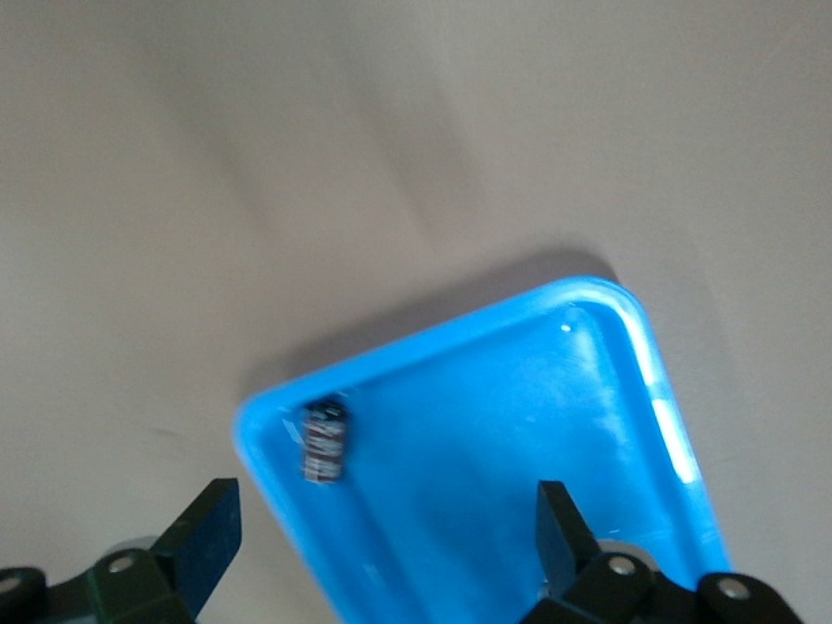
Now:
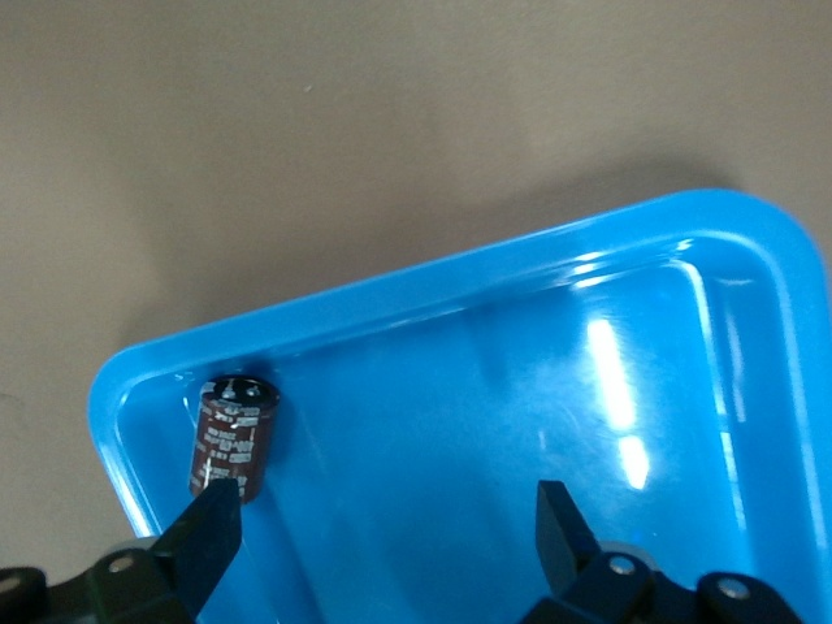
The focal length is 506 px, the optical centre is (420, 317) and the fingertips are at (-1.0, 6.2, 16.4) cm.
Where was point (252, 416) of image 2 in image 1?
[338, 427]
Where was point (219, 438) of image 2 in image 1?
[318, 442]
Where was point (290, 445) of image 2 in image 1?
[360, 442]
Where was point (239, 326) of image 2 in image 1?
[324, 378]
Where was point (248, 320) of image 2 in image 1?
[330, 374]
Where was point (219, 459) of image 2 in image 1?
[320, 454]
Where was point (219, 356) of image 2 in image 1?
[309, 395]
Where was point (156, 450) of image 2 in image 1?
[275, 454]
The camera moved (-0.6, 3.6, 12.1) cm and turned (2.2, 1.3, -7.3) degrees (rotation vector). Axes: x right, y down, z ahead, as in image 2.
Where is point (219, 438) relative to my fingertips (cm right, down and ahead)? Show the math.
In image 1: (318, 442)
Lens distortion: small
Corrected for the turn = (318, 442) rotated by (-2.2, -1.3, 7.3) degrees = (288, 448)
Shift in x = 288 - 219 = 69 px
Pixels from centre = 288 - 420 = -132 px
Depth = (focal length * move right - pixels from centre * move ahead) / shift = (506 * (-0.6) - (-132) * 12.1) / 69 = (-303.6 - (-1597.2)) / 69 = 1293.6 / 69 = 18.7 cm
Right of the camera = (x - centre x) * depth / focal length = (219 - 420) * 18.7 / 506 = -7.4 cm
Down from the camera = (y - centre y) * depth / focal length = (438 - 317) * 18.7 / 506 = 4.5 cm
Offset = (right, down, depth) - fingertips = (-7.4, 4.5, 18.7) - (-1.0, 6.2, 16.4) = (-6.4, -1.7, 2.3) cm
Is that point where the fingertips would close? no
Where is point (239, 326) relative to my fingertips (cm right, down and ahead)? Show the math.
In image 1: (324, 378)
Lens distortion: small
Corrected for the turn = (324, 378) rotated by (-2.2, -1.3, 7.3) degrees = (303, 385)
Shift in x = 303 - 239 = 64 px
Pixels from centre = 303 - 420 = -117 px
Depth = (focal length * move right - pixels from centre * move ahead) / shift = (506 * (-0.6) - (-117) * 12.1) / 64 = (-303.6 - (-1415.7)) / 64 = 1112.1 / 64 = 17.4 cm
Right of the camera = (x - centre x) * depth / focal length = (239 - 420) * 17.4 / 506 = -6.2 cm
Down from the camera = (y - centre y) * depth / focal length = (326 - 317) * 17.4 / 506 = 0.3 cm
Offset = (right, down, depth) - fingertips = (-6.2, 0.3, 17.4) - (-1.0, 6.2, 16.4) = (-5.2, -5.9, 1.0) cm
Is that point where the fingertips would close? no
